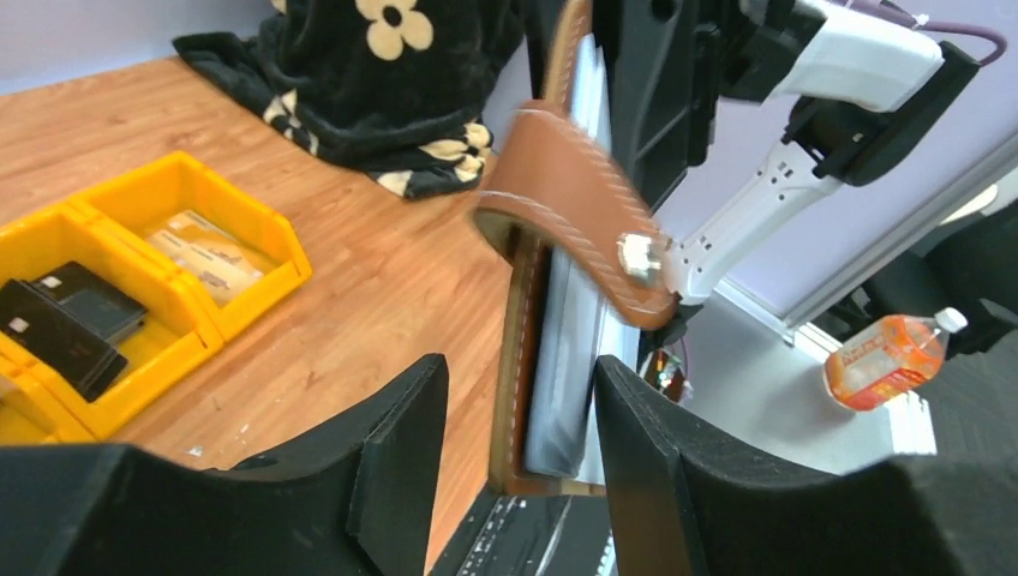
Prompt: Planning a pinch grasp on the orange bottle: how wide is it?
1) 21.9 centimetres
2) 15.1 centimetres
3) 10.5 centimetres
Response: 3)

